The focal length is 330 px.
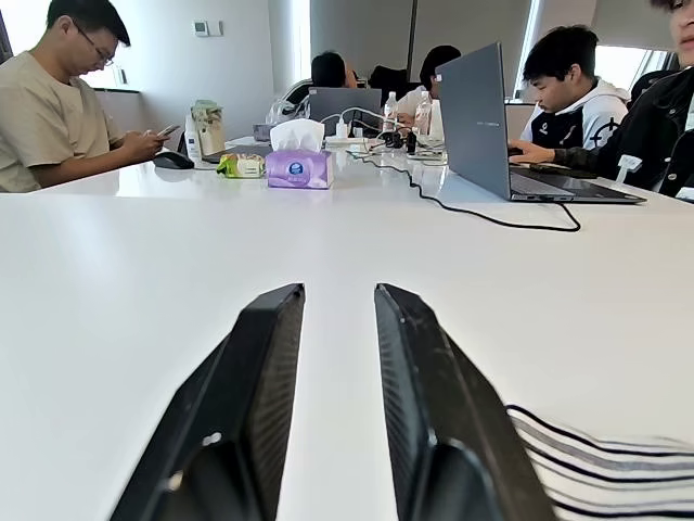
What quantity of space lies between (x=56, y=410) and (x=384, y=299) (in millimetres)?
195

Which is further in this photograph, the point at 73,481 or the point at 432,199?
the point at 432,199

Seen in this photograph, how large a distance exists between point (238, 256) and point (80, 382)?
183 mm

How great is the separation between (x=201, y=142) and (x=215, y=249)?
2.235 ft

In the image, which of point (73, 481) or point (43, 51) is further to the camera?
point (43, 51)

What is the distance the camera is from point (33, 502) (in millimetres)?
132

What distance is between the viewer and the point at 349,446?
157 millimetres

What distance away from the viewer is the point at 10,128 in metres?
0.84

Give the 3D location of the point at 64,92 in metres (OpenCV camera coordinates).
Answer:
(-0.798, -0.521, 0.906)

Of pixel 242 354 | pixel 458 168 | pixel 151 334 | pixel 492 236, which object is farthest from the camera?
pixel 458 168

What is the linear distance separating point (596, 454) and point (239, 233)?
38.4 cm

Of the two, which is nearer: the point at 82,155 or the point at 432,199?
the point at 432,199

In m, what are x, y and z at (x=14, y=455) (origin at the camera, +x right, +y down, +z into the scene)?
(-0.156, 0.082, 0.149)

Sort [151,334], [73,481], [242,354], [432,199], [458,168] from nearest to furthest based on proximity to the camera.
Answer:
[242,354], [73,481], [151,334], [432,199], [458,168]

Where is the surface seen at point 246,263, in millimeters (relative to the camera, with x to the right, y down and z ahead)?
(-106, -16, 337)

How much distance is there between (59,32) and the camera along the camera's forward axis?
0.86 metres

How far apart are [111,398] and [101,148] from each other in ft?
3.80

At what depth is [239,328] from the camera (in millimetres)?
70

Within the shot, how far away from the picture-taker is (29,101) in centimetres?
84.0

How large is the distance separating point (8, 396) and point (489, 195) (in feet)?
2.13

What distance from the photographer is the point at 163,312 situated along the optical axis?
258 mm

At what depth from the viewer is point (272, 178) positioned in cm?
62.6

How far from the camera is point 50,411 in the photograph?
0.17m
